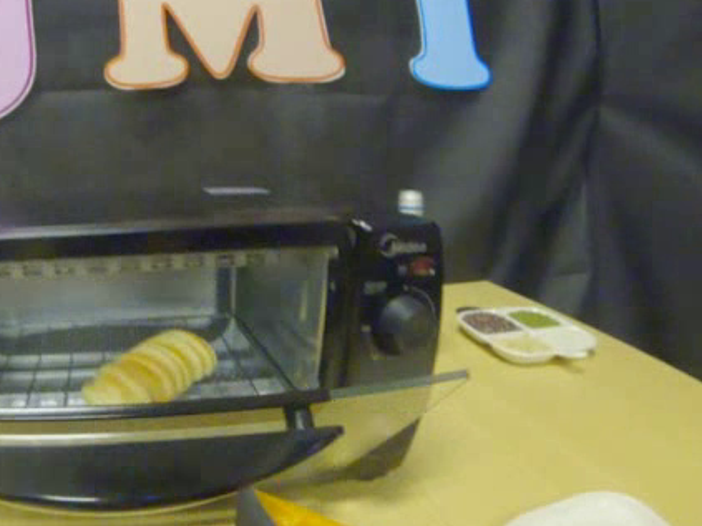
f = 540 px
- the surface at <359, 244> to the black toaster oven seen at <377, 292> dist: 3.2 centimetres.
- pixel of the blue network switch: Not found.
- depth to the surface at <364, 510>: 32.3 centimetres.
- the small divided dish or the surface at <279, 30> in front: The small divided dish.
